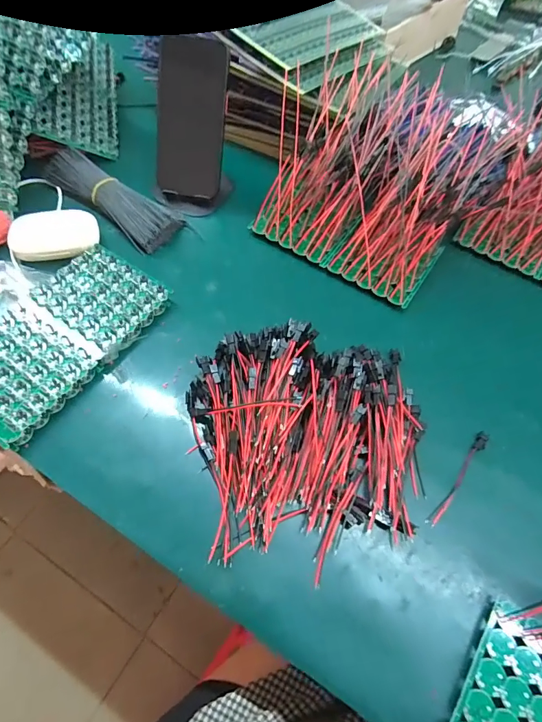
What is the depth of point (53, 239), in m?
0.446
